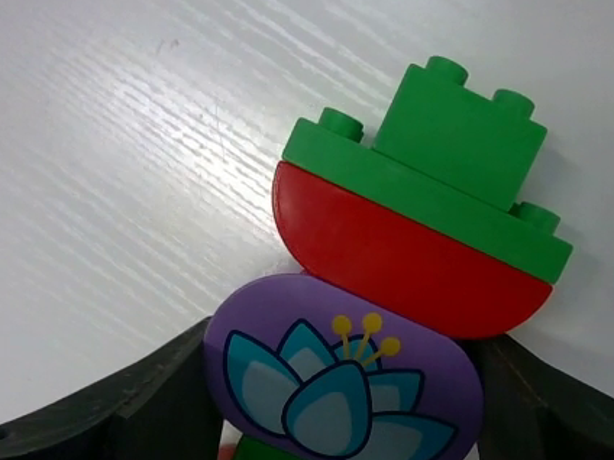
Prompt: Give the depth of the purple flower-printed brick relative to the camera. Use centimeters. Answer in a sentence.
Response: Seen from the camera, the purple flower-printed brick lies at a depth of 12.1 centimeters.

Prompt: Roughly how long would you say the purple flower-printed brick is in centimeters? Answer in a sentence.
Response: Taking its longest dimension, the purple flower-printed brick measures about 6.3 centimeters.

